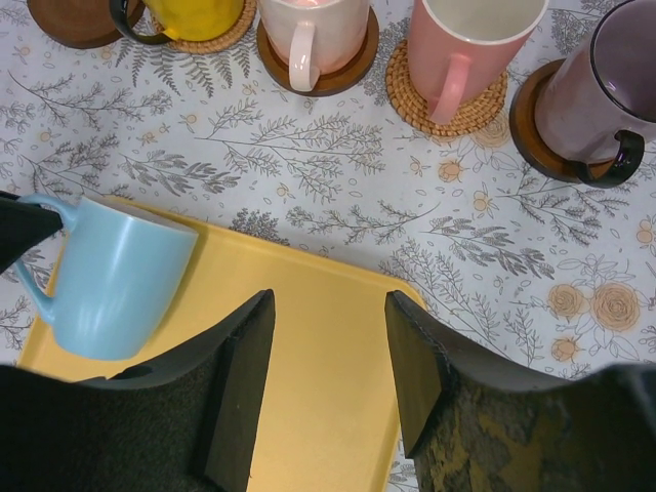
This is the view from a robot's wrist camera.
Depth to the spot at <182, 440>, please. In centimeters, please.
Around 6.1cm.
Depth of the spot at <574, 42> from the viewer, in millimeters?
It's about 358mm away.
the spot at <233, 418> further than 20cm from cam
No.
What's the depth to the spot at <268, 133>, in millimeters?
Looks like 353mm.
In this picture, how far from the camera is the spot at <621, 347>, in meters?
About 0.319m from the camera.
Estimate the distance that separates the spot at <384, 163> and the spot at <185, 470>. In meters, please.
Roughly 0.309m.
